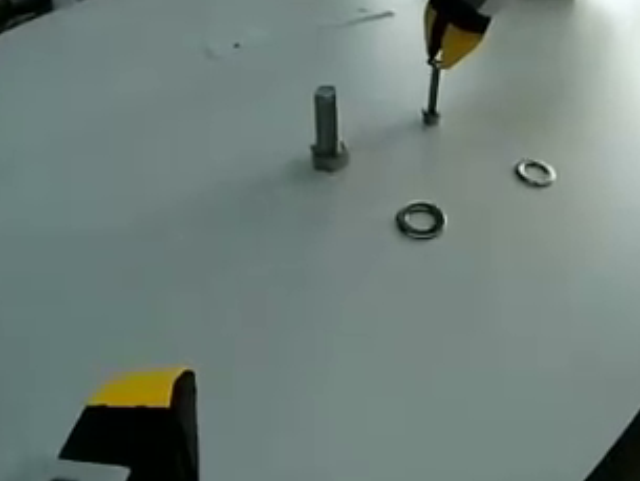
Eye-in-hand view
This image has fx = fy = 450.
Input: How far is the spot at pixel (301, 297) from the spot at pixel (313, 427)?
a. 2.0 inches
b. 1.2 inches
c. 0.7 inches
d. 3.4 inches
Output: d.
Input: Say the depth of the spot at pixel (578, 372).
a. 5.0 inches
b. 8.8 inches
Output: b.
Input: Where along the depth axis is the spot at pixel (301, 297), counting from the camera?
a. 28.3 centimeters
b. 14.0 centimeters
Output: a.
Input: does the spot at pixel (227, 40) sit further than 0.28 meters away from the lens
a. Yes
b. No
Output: a.
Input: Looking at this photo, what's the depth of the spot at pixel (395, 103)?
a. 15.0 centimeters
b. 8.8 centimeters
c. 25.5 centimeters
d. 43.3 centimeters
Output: d.
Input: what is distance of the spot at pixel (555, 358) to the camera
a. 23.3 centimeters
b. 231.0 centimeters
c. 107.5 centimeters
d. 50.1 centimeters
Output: a.
